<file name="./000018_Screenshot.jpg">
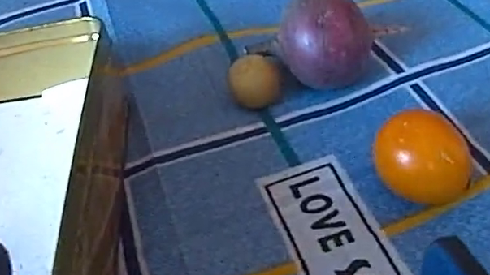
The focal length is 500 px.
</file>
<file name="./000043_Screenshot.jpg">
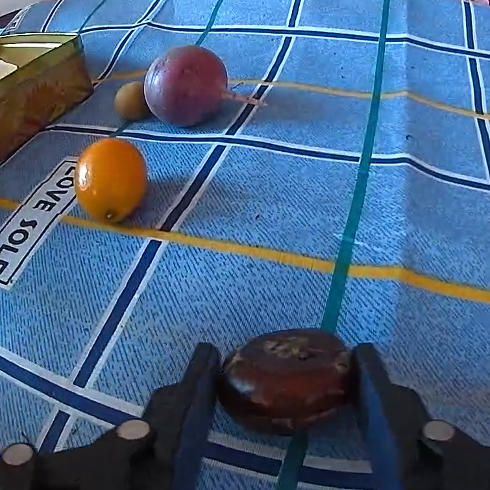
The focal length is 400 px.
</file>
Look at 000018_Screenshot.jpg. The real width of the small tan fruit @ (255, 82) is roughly 3 cm.
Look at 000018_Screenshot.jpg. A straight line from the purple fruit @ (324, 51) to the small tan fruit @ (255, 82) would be 4 cm long.
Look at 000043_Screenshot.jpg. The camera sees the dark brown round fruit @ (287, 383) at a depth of 10 cm.
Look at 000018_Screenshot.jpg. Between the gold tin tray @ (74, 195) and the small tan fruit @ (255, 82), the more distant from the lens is the small tan fruit.
